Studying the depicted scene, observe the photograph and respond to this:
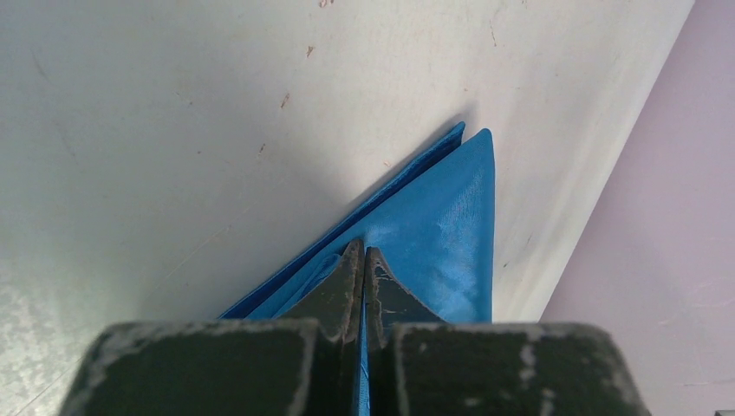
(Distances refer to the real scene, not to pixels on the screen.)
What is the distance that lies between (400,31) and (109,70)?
0.087 meters

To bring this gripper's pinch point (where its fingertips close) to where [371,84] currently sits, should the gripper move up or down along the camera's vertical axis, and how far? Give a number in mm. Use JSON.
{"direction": "up", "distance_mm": 60}

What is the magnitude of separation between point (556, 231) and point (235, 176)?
452 mm

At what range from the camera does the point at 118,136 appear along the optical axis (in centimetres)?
7.7

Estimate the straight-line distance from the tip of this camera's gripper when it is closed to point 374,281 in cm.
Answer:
4.7

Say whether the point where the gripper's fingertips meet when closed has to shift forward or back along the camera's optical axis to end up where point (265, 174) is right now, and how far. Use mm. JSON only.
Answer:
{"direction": "back", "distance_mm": 41}

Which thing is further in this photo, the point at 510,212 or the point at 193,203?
the point at 510,212

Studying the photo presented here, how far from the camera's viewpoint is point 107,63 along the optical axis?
0.071 m

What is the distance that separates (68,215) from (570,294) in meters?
0.783

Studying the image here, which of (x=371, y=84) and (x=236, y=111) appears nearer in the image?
(x=236, y=111)

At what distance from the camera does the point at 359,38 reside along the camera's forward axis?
113mm

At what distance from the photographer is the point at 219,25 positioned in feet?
0.271

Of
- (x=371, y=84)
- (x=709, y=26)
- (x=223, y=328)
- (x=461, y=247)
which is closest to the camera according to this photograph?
(x=223, y=328)

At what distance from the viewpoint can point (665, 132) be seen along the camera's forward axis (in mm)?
564

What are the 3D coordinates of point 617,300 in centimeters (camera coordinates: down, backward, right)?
(15.9, -65.0, 43.7)

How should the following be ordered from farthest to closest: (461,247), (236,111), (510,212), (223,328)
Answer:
(510,212)
(461,247)
(236,111)
(223,328)

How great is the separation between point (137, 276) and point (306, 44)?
0.244ft

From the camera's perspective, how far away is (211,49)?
0.083 metres

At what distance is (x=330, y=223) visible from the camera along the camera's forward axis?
0.458ft

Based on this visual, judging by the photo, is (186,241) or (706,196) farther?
(706,196)

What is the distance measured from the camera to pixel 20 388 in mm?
84

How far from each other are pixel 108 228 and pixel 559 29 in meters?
0.243

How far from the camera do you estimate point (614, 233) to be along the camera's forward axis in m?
0.634

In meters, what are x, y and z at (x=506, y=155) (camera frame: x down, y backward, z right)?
(-0.035, -0.238, 0.088)

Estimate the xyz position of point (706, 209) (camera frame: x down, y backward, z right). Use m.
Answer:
(-0.001, -0.549, 0.502)

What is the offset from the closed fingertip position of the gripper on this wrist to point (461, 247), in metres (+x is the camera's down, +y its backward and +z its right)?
(0.003, -0.060, 0.053)

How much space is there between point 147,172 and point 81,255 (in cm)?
2.3
